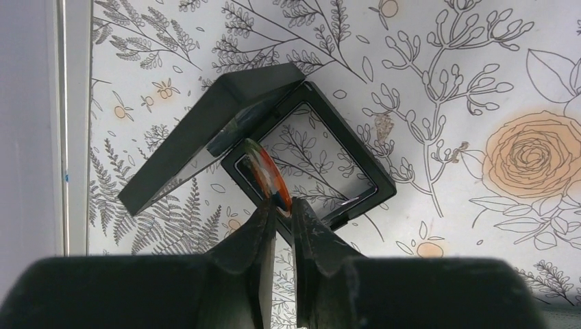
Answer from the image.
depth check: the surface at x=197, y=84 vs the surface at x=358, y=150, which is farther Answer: The surface at x=197, y=84.
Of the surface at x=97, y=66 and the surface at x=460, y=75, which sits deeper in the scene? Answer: The surface at x=97, y=66.
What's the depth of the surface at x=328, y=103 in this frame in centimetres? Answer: 14.3 cm.
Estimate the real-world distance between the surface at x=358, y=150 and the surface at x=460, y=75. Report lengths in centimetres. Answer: 5.4 cm.
